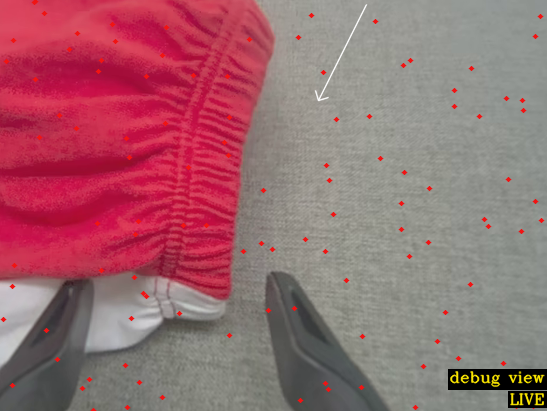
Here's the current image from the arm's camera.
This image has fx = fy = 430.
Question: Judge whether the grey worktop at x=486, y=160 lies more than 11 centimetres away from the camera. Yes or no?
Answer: Yes.

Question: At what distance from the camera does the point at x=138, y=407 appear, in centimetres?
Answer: 10.0 centimetres.

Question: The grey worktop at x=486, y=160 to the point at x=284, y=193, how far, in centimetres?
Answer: 6.2 centimetres.

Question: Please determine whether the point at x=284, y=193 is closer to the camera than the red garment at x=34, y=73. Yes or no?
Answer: No.

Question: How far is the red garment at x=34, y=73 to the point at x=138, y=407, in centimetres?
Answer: 8.2 centimetres.

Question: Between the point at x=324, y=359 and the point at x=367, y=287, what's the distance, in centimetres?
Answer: 4.5 centimetres.

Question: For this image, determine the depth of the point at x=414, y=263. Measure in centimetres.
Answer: 12.6 centimetres.

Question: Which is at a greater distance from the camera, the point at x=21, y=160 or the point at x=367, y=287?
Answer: The point at x=367, y=287.

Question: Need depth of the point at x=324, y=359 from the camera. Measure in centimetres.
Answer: 8.0 centimetres.

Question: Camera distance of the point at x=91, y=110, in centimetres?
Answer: 8.4 centimetres.

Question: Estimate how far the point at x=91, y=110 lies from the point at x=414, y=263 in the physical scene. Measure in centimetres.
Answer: 9.2 centimetres.

